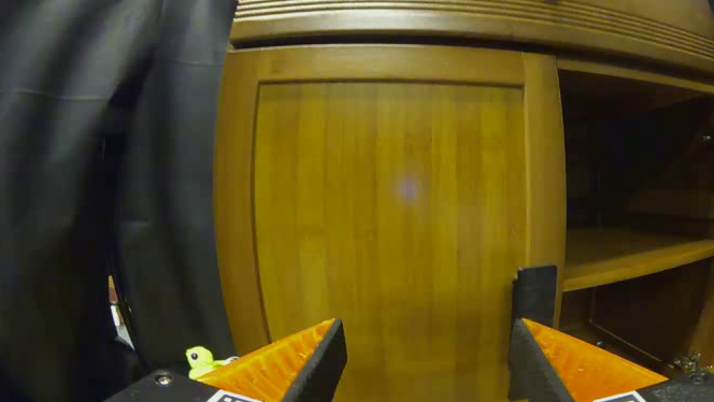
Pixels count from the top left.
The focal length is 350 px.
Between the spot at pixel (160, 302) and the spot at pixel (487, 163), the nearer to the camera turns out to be the spot at pixel (487, 163).
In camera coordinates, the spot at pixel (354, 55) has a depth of 22.2 cm.
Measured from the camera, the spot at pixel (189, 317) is 58.8 cm away.
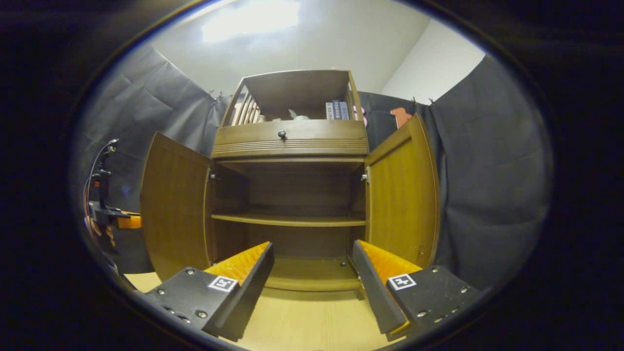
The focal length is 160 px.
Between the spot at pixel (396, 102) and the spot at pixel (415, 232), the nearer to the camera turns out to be the spot at pixel (415, 232).
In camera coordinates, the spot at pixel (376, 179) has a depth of 39.1 cm.
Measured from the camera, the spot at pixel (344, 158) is 46.4 cm away.
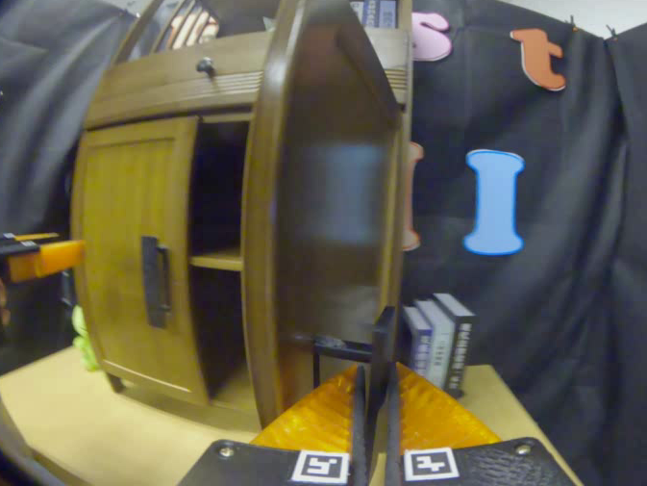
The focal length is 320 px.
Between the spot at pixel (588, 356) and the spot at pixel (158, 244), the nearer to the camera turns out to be the spot at pixel (158, 244).
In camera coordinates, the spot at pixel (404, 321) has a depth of 59.0 cm.
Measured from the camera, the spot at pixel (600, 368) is 56.8 cm away.
